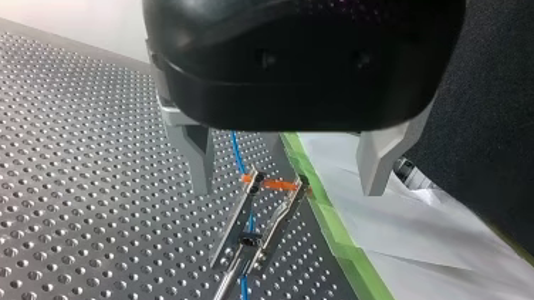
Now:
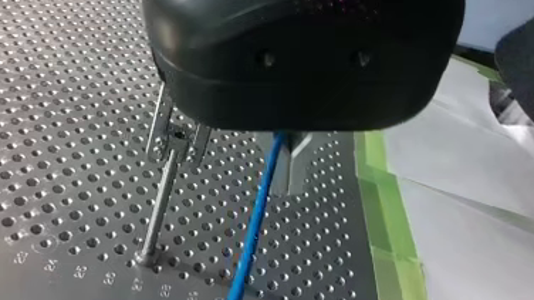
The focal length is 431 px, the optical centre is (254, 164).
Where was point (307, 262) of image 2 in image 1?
out of view
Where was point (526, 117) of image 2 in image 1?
[428, 180]
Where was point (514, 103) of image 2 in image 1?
[415, 169]
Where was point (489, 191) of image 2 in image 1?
[433, 251]
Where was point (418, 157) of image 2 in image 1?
[370, 228]
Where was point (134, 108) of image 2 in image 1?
[106, 215]
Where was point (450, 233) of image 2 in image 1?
[425, 298]
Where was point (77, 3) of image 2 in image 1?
[8, 105]
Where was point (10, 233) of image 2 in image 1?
out of view
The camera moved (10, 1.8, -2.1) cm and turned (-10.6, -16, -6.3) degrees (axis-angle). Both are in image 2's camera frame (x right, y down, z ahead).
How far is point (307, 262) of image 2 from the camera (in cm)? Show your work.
Same point in image 1: out of view, so can't triangulate
Depth by eye ~ 37.0 cm
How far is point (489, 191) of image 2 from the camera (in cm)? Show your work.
Same point in image 1: (433, 251)
Lens distortion: small
Corrected for the turn = (433, 251) rotated by (10.6, 16, 6.3) degrees = (581, 207)
Shift in x = 581 - 489 = 92 px
Pixels from centre = 581 - 254 = 327 px
Depth = (focal length * move right - pixels from centre * move ahead) / shift = (431 * 10 - 327 * (-2.1)) / 92 = (4310 - (-686.7)) / 92 = 4996.7 / 92 = 54.3 cm
